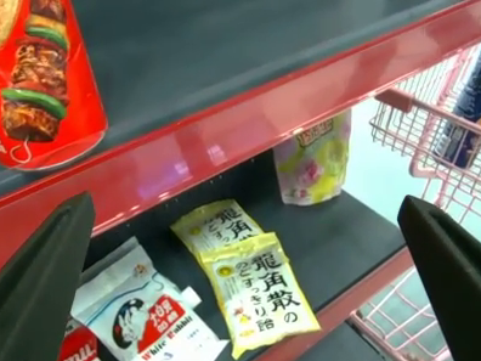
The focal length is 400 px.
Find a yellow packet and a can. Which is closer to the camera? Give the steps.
Yellow packet: at (261, 299), depth ≈ 60.6 cm
Can: at (5, 46), depth ≈ 17.0 cm
Compare the depths: 17.0 < 60.6
Closer to the camera: can
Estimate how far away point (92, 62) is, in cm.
30.5
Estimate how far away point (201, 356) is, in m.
0.561
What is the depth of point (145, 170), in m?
0.237
